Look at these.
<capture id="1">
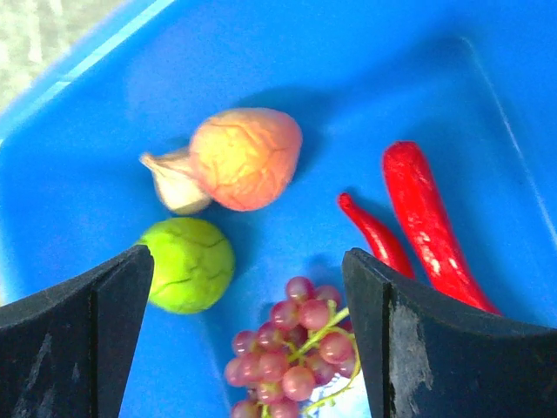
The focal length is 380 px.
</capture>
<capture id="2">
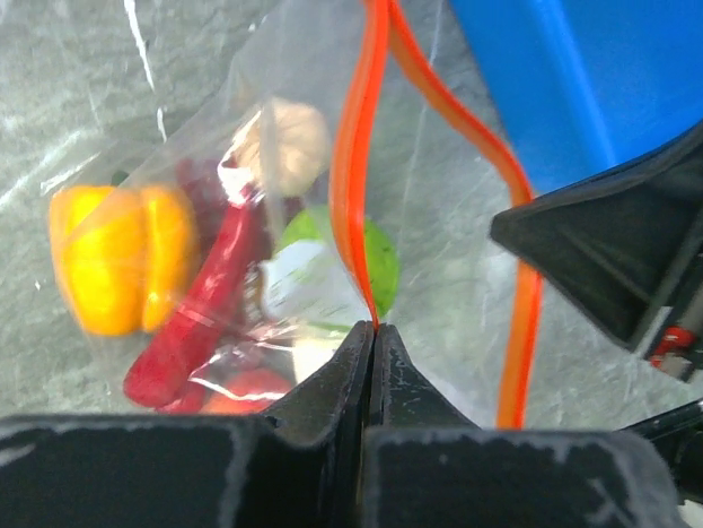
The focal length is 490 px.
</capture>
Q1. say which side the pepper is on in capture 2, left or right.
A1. Left.

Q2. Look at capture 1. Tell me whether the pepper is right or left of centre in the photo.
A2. Right.

